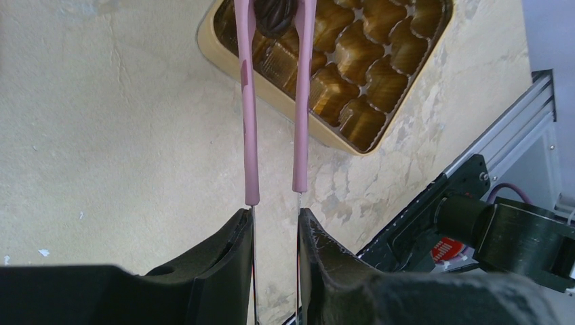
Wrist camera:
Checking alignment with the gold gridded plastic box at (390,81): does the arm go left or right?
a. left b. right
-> b
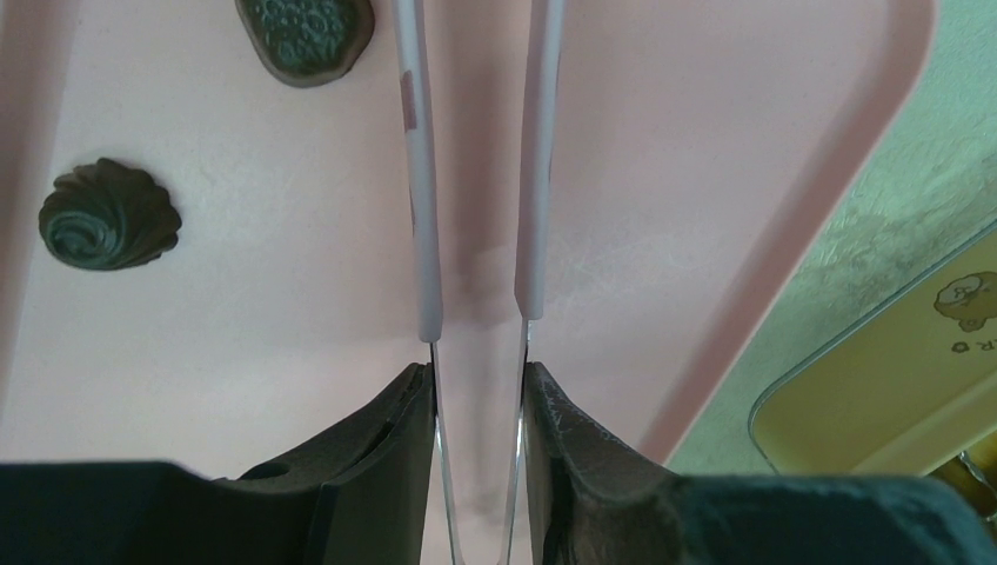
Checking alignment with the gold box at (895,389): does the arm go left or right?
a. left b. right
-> b
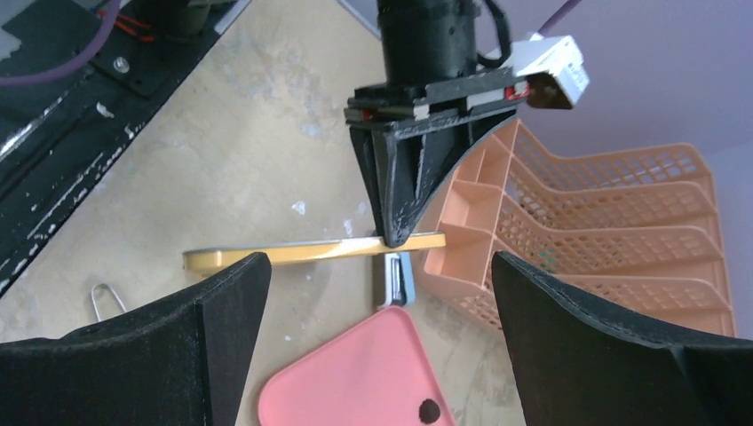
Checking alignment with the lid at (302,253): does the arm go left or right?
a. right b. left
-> b
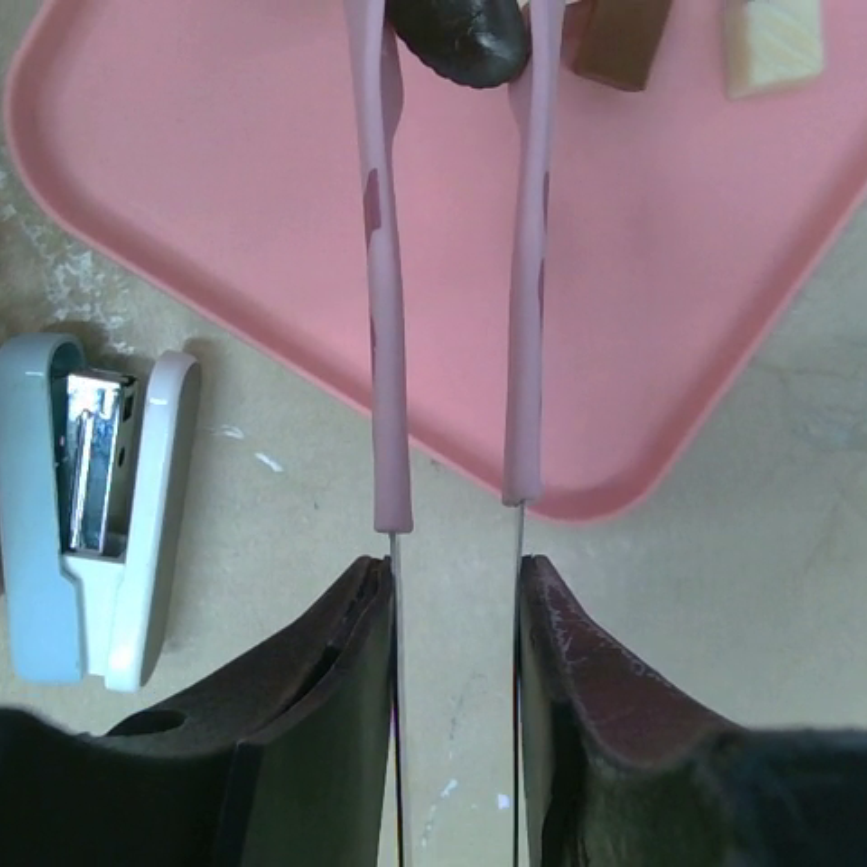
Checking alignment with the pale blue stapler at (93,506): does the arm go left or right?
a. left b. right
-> a
